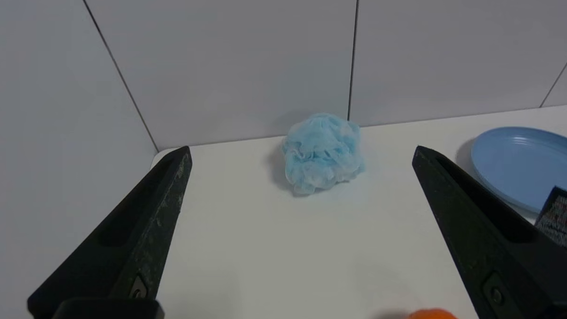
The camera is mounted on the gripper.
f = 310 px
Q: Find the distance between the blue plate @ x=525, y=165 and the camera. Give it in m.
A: Roughly 0.516 meters
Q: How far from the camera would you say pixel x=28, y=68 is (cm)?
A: Roughly 33.1 centimeters
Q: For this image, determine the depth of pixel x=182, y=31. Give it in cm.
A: Roughly 47.5 centimeters
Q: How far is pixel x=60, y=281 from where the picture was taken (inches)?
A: Roughly 2.5 inches
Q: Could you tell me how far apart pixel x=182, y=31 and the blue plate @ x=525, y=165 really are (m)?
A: Roughly 0.606 meters
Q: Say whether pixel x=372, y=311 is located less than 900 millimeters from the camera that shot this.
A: Yes
